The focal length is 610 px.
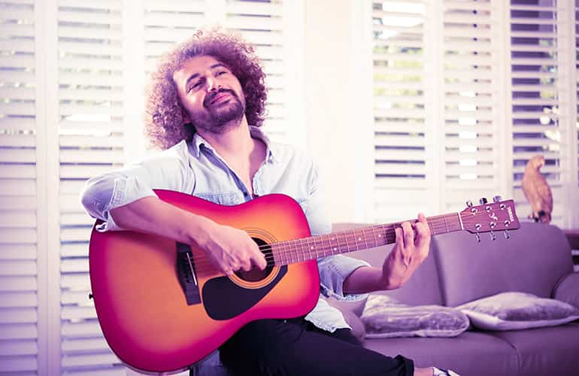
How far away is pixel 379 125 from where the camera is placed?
10.3 feet

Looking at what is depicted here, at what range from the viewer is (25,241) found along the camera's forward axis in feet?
9.25

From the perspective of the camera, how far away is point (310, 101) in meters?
3.13

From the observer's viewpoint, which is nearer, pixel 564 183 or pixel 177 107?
pixel 177 107

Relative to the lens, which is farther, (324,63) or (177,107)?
(324,63)

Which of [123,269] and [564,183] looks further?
[564,183]

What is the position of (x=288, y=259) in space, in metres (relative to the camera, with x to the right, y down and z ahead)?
(0.00, 0.18, 1.57)

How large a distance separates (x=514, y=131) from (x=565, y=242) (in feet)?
2.24

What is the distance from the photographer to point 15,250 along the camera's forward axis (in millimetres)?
2818

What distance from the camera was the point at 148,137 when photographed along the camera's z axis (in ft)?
7.13

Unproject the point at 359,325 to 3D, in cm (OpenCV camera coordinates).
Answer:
(25, 49, 218)

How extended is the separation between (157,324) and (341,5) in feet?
7.29

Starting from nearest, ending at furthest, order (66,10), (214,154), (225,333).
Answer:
1. (225,333)
2. (214,154)
3. (66,10)

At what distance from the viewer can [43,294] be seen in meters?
2.85

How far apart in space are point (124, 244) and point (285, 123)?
1.68m

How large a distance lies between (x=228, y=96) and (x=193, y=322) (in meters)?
0.71

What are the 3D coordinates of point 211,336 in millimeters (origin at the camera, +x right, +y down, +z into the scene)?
(-185, 353, 1452)

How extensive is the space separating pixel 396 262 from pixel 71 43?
2.04 meters

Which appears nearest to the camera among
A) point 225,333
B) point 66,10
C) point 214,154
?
point 225,333

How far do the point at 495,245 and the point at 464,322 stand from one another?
0.63m

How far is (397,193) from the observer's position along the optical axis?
3.16 metres

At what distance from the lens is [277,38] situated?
305 centimetres

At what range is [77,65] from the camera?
287 centimetres
